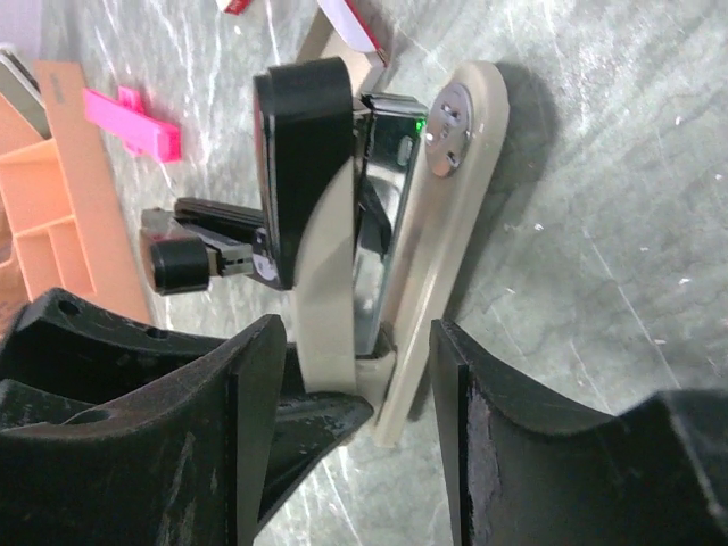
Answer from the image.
- Based on this photo, what's the distance between the stapler at pixel x=340, y=229 and the black-and-silver stick at pixel x=198, y=246?
- 4.3 inches
- Q: distance between the spot at pixel x=174, y=207 and the spot at pixel x=501, y=87?
- 10.9 inches
- between the stapler at pixel x=340, y=229 and the black-and-silver stick at pixel x=198, y=246 which is further from camera
- The black-and-silver stick
- How far does the spot at pixel x=54, y=503 sit from the spot at pixel x=267, y=486?
- 5.6 inches
- Is the spot at pixel x=174, y=207 or the spot at pixel x=576, y=332 the nearer one?
- The spot at pixel x=576, y=332
- Quick one: depth of the spot at pixel x=472, y=96?
- 5.7 inches
